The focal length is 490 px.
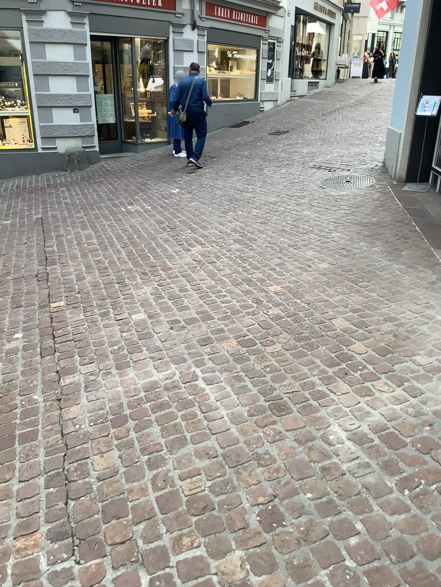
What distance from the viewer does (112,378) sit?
269 centimetres

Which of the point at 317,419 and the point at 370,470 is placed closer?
the point at 370,470

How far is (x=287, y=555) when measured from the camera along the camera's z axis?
160 centimetres

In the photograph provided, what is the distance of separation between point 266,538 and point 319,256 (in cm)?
289

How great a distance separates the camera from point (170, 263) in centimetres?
436

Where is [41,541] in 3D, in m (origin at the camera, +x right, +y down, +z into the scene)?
(-0.64, 0.91, 1.75)

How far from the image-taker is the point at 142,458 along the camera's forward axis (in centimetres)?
207

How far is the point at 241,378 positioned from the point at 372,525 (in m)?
1.05

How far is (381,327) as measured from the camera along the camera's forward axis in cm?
300

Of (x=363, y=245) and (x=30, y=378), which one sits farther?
(x=363, y=245)

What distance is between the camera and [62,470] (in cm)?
206

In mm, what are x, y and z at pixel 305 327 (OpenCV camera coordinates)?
(539, 257, 3061)

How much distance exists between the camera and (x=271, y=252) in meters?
4.42

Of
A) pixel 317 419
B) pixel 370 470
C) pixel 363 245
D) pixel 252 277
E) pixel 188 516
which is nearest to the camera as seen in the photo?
pixel 188 516

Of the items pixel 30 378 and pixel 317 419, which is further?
pixel 30 378

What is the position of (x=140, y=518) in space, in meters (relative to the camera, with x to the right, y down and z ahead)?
(-0.29, 0.85, 1.79)

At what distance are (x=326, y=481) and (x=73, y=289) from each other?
276cm

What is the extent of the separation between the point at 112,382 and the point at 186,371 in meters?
0.40

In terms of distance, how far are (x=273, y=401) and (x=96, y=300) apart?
1.87 m

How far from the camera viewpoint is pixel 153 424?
2279mm

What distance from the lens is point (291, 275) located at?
3.89 metres

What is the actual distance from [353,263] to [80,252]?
2644mm

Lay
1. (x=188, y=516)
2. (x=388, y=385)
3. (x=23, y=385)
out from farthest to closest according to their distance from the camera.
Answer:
1. (x=23, y=385)
2. (x=388, y=385)
3. (x=188, y=516)
